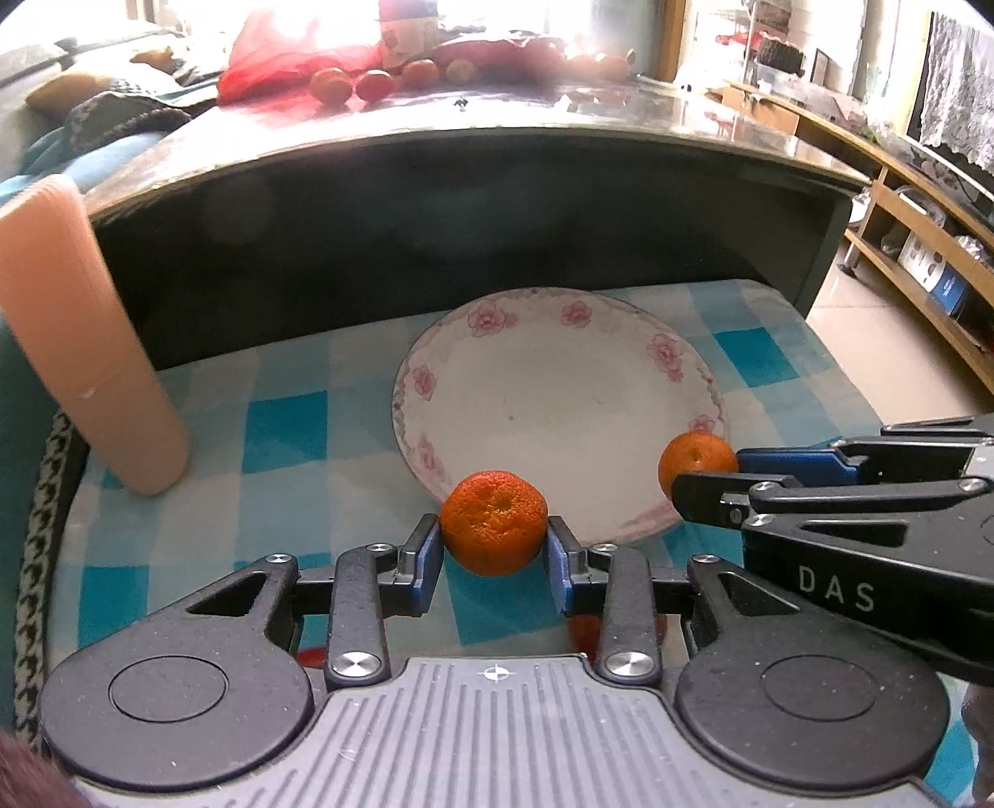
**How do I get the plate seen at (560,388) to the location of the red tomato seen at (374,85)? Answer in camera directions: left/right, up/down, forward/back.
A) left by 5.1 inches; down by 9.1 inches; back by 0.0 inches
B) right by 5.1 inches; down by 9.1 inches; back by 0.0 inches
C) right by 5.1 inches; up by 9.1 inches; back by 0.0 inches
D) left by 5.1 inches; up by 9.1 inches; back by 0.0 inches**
D

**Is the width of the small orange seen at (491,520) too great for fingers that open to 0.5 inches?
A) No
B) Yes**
B

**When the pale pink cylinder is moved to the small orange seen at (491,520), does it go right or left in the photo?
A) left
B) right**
B

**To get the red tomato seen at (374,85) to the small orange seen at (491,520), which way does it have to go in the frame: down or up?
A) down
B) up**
A

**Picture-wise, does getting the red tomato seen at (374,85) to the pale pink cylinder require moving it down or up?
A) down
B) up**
A

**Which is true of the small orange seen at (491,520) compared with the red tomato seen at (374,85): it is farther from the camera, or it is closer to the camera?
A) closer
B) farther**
A

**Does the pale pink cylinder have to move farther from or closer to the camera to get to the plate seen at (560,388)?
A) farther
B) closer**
A

